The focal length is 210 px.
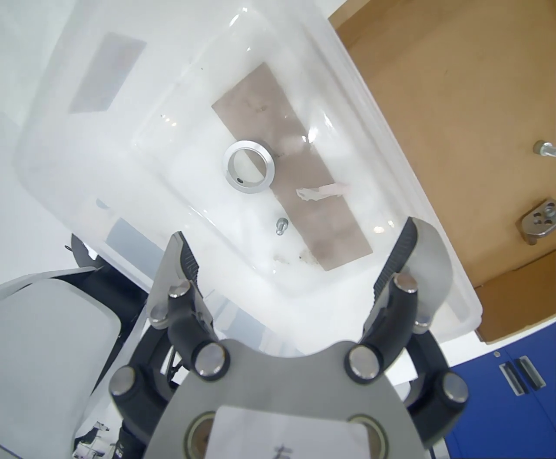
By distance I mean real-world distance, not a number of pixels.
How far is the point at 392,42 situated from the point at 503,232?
221 mm

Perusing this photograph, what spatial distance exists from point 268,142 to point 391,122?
10.5 centimetres

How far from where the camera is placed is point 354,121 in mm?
176

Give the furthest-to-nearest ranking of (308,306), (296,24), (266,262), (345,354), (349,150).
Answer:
(308,306)
(266,262)
(349,150)
(296,24)
(345,354)

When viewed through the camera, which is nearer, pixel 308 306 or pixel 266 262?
pixel 266 262

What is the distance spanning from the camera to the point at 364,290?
0.269 meters

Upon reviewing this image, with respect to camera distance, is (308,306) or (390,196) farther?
(308,306)

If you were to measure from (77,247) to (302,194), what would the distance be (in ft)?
3.367

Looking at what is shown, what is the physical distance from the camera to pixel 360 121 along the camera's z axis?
174 mm

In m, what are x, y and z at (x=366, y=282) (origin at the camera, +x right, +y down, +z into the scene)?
(0.104, 0.081, 0.263)

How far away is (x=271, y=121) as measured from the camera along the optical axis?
18.4 cm

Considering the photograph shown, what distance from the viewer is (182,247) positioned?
105 millimetres

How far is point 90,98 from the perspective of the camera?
0.119 m

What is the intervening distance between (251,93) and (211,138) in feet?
0.177

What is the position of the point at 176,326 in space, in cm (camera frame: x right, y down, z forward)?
(-3.8, 3.7, 7.0)

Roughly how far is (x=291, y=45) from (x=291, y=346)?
15.47 inches

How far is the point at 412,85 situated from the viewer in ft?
0.514

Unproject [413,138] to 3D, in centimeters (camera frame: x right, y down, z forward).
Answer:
(10.9, -6.8, 17.5)

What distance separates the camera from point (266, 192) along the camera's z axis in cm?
21.8

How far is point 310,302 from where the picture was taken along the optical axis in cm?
28.9

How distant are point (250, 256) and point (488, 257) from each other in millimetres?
274

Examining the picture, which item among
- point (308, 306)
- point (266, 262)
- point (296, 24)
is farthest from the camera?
point (308, 306)

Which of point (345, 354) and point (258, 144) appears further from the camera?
point (258, 144)
